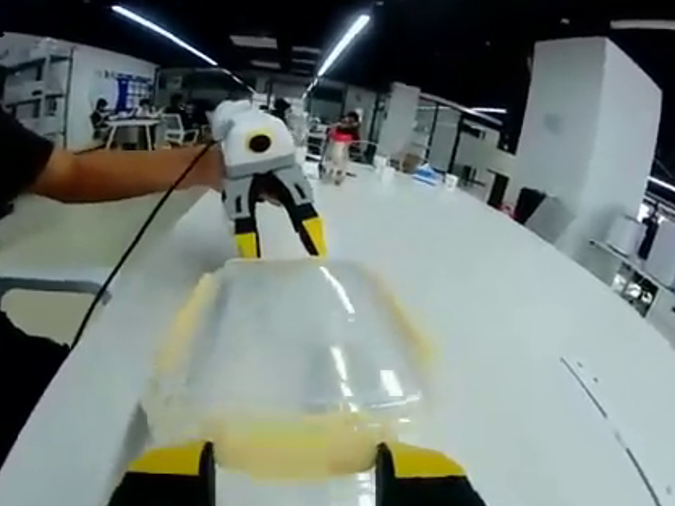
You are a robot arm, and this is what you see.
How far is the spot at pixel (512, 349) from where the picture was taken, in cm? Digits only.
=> 38.5
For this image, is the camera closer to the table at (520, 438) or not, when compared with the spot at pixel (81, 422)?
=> no
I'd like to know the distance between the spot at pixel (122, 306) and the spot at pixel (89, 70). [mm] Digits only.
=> 5888
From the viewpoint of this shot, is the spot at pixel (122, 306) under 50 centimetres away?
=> yes
